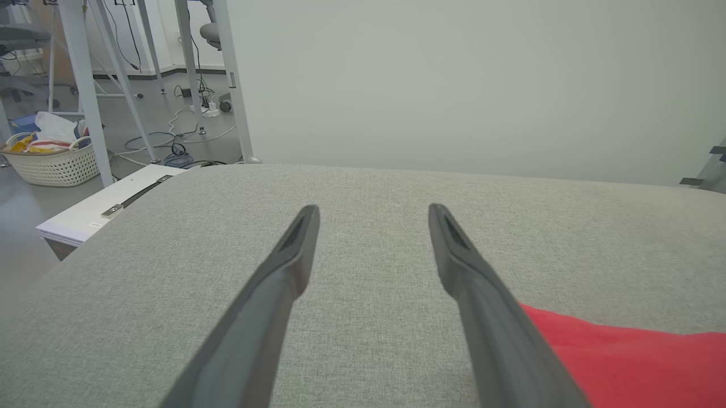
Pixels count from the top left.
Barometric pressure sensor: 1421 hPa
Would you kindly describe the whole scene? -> Two grey gripper fingers reach over a speckled grey surface, and a bright red item lies at the lower right. A plain pale panel stands behind the surface. To the left, a light-coloured basket with items in it sits on a grey floor near some metal legs and loose cables.
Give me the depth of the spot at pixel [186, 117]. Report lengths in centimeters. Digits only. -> 173.7
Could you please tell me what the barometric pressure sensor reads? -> The barometric pressure sensor reads 1421 hPa.
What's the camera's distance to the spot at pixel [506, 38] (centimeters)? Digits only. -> 53.9
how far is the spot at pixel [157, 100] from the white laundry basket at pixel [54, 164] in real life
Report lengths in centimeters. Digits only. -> 138.1
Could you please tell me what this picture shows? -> It shows two dark gripper fingers above a grey, fabric-like surface, with a red item at the lower right and part of a room behind.
